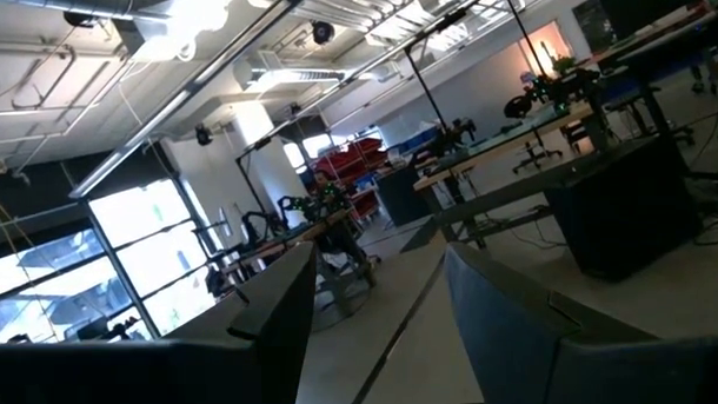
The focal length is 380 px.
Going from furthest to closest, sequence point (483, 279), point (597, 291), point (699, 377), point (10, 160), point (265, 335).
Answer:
point (10, 160), point (597, 291), point (483, 279), point (265, 335), point (699, 377)

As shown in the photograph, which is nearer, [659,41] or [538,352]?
[538,352]

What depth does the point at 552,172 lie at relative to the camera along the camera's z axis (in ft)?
7.868

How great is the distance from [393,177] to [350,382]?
9.504ft

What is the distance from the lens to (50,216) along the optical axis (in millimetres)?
5074

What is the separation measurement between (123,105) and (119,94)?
0.296m

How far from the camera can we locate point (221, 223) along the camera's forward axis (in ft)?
18.878

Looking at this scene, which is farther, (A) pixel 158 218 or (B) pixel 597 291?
(A) pixel 158 218

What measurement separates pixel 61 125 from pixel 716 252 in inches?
243.32

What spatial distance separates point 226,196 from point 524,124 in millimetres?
4483

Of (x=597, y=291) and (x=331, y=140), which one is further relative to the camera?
(x=331, y=140)

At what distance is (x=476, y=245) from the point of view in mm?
3576

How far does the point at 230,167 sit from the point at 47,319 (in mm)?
2985

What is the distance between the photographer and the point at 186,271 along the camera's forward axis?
220.08 inches

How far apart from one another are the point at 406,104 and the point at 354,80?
0.970m

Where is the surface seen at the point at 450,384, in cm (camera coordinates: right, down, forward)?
(43.9, 87.9, 184.9)

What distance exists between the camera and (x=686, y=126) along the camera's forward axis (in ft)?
11.244

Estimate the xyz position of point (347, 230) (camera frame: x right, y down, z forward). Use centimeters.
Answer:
(-11.0, 27.3, 373.0)

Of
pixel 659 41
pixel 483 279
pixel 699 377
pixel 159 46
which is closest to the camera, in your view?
pixel 699 377

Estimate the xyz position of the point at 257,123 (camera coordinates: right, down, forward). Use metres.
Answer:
(-1.601, -1.239, 6.012)

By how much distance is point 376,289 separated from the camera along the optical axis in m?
3.676

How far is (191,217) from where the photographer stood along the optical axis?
5707 millimetres

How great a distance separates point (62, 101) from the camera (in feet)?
13.901
